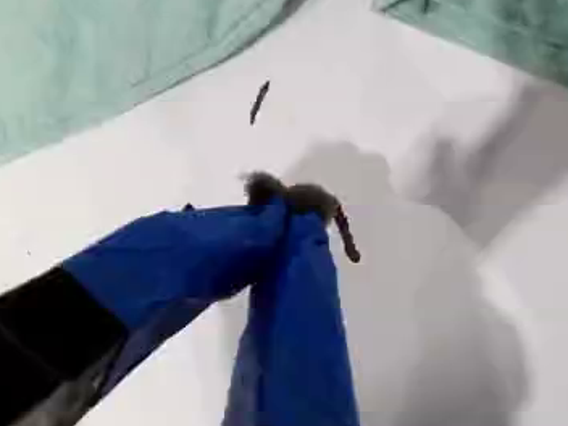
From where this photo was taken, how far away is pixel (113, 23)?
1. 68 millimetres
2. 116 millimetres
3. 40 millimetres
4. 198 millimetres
4
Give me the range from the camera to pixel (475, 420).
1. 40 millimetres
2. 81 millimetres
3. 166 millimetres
3
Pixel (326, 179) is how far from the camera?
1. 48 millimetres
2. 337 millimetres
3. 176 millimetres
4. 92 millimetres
3
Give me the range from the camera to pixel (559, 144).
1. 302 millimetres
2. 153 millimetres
2
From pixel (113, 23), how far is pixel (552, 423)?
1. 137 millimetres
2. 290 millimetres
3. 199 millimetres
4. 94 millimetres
1
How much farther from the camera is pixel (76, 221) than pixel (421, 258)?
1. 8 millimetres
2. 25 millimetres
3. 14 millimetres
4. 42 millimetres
4
